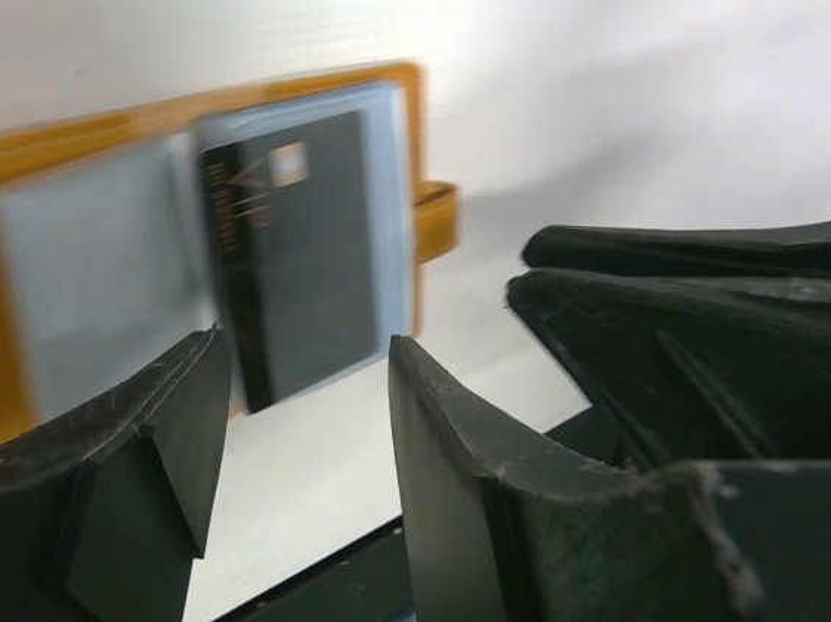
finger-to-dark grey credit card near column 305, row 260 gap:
1.9in
